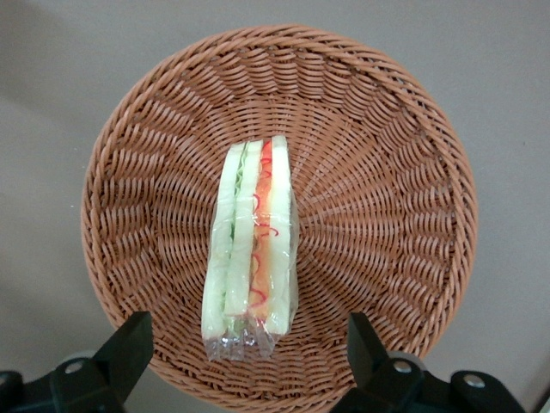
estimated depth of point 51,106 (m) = 0.30
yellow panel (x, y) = Not in frame.
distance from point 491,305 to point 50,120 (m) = 0.43
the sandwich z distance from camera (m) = 0.20
